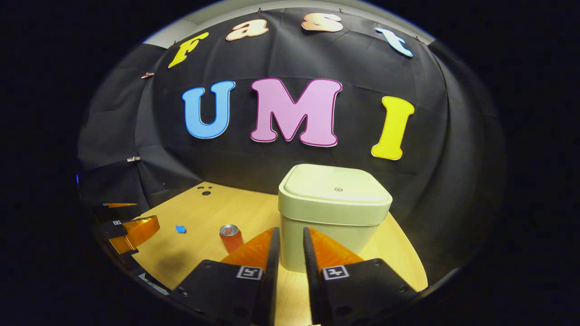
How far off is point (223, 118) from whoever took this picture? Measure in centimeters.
about 55.9 centimeters
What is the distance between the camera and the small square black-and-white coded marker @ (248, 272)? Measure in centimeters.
about 5.9 centimeters
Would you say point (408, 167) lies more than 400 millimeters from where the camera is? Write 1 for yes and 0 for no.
1
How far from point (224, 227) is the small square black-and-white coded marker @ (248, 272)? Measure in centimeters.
about 34.2 centimeters
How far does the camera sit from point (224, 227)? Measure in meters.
about 0.341 meters
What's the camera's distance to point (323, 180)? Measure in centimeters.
about 26.4 centimeters
